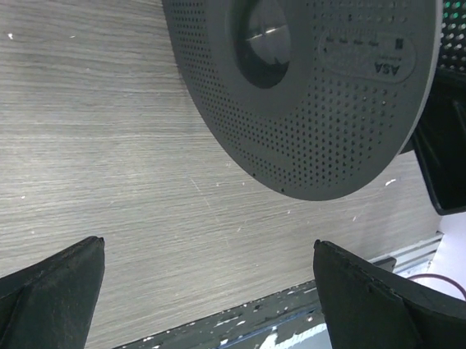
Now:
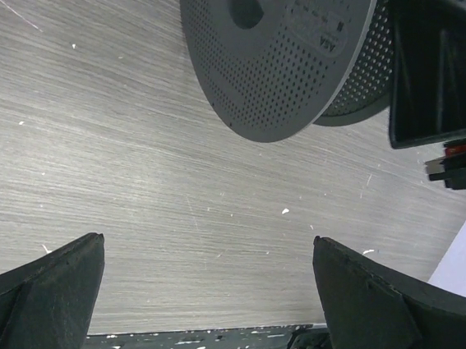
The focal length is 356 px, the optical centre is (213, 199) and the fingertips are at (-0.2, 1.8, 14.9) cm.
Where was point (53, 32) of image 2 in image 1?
out of view
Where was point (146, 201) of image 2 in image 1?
[148, 195]
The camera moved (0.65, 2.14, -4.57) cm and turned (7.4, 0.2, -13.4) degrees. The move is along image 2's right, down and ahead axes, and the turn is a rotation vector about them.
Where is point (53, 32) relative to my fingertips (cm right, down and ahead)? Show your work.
In image 1: out of view, so can't triangulate
Depth: about 26.4 cm
Right of the camera: about -12.0 cm
Down from the camera: about -12.5 cm
From the fingertips = (right, down, depth) - fingertips = (-12.0, -12.5, 26.4) - (-0.2, 1.8, 14.9) = (-11.8, -14.3, 11.5) cm
Would the fingertips close on that exact spot? no
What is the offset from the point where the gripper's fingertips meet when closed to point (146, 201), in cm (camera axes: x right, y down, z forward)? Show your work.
In image 1: (148, 195)
Lens distortion: small
Corrected for the turn = (148, 195) rotated by (-7.4, -0.2, 13.4) degrees = (144, 226)
Parallax in y = 226 - 201 = 25 px
Pixels from centre = 226 - 199 = 27 px
Depth = (focal length * move down - pixels from centre * move ahead) / parallax = (356 * 2.14 - 27 * (-4.57)) / 25 = (761.84 - (-123.39)) / 25 = 885.23 / 25 = 35.4 cm
Right of the camera = (x - centre x) * depth / focal length = (146 - 213) * 35.4 / 356 = -6.7 cm
Down from the camera = (y - centre y) * depth / focal length = (201 - 199) * 35.4 / 356 = 0.2 cm
From the fingertips = (right, down, depth) - fingertips = (-6.7, 0.2, 35.4) - (-0.2, 1.8, 14.9) = (-6.5, -1.6, 20.5) cm
Would the fingertips close on that exact spot? no
